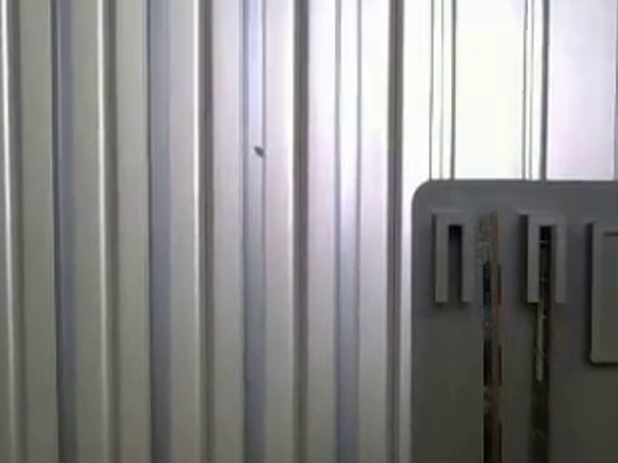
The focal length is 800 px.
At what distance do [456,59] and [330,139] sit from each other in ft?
0.21

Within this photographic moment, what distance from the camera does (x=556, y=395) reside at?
0.32m

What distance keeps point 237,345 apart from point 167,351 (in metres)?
0.03

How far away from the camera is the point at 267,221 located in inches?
13.44

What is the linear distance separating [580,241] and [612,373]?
5.8 centimetres

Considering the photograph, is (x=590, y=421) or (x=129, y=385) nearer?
(x=590, y=421)

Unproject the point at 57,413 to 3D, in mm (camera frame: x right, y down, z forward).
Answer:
(-106, 78, 350)

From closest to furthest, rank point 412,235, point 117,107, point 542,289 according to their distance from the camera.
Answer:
point 542,289, point 412,235, point 117,107

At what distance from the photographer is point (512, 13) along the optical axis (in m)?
0.33

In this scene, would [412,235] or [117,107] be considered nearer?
[412,235]

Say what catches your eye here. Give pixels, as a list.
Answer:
- ram [488, 409]

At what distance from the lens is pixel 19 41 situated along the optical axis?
1.171ft

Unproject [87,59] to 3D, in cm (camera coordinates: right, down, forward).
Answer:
(-9.0, -7.1, 35.3)

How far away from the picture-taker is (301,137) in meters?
0.34

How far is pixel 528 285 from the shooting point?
29.8 centimetres

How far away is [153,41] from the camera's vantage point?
35.2cm

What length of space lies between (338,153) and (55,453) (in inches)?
6.90

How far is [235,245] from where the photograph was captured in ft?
1.12
